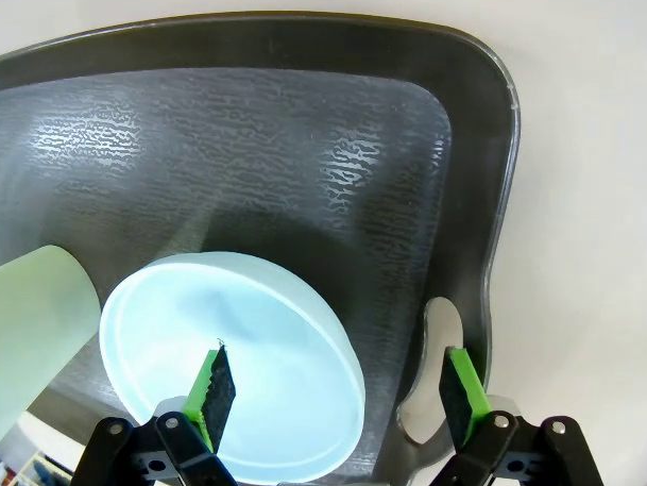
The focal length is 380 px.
The range from the camera to point [386, 294] is 16.9 centimetres.
Point [33, 202] lies at roughly 19.4 centimetres from the camera.
Seen from the camera, point [169, 202] lies at a depth of 17.4 centimetres.
